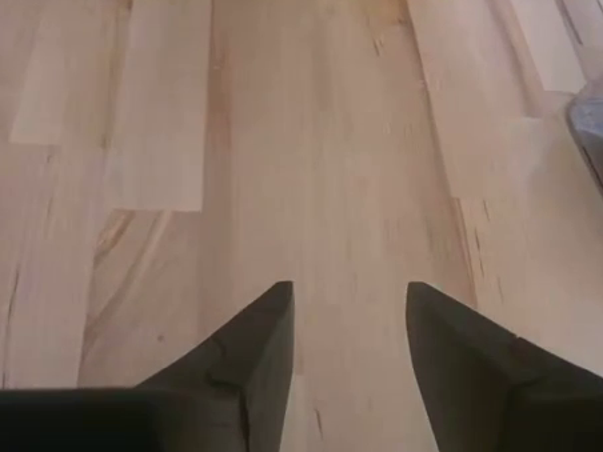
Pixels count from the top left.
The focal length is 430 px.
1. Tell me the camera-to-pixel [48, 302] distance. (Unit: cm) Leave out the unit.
18.6
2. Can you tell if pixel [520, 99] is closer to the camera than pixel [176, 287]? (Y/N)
N
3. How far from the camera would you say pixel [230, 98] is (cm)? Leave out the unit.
24.7
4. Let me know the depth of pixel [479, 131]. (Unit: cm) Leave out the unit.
27.2
